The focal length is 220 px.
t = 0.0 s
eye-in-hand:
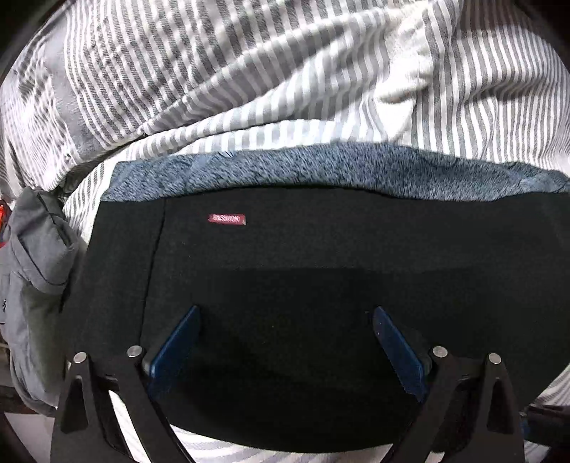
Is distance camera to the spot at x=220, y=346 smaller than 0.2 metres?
Yes.

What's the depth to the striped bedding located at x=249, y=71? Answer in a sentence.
The camera is 0.174 metres from the striped bedding located at x=249, y=71.

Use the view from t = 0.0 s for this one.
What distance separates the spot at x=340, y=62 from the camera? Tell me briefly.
Roughly 0.159 metres.

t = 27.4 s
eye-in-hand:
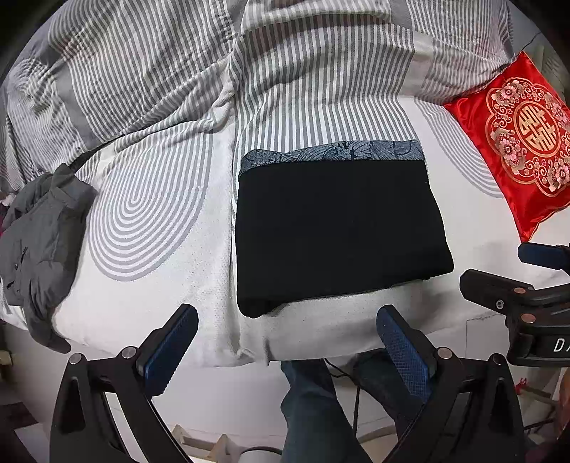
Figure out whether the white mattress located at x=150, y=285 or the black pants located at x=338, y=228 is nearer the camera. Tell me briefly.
Going with the black pants.

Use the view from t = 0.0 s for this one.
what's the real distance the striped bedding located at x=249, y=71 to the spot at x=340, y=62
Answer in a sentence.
It comes to 0.091 metres.

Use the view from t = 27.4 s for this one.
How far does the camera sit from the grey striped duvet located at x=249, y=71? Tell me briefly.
Maybe 0.345 metres.

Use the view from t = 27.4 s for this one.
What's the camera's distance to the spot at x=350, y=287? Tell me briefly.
0.241 metres or so.

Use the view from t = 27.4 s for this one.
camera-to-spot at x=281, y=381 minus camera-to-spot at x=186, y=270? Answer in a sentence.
The gap is 0.403 metres.

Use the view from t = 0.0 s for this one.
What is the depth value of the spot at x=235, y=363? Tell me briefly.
0.108 metres.

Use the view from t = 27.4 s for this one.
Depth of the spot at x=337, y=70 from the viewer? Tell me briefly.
0.340 metres or so.

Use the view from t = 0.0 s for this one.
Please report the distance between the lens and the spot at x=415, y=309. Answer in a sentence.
The spot at x=415, y=309 sits about 0.118 metres away.

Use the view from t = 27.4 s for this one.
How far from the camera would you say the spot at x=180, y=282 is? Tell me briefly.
Somewhere near 0.309 metres.

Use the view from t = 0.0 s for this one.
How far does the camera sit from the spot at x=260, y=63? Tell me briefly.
0.167 metres from the camera.

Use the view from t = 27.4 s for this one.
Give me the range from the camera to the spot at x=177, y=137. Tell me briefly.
Maybe 0.387 metres.

